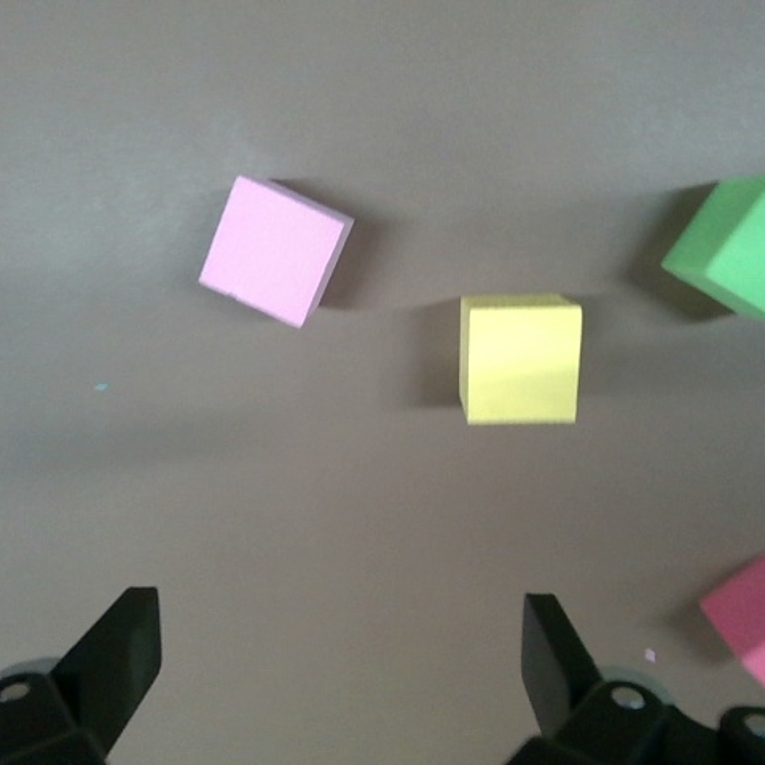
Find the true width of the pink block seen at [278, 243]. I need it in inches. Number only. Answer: 2.5
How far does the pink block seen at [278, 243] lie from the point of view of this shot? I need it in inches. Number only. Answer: 12.6
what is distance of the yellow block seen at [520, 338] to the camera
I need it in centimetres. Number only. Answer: 33.1
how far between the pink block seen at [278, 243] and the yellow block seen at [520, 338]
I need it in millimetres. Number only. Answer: 137
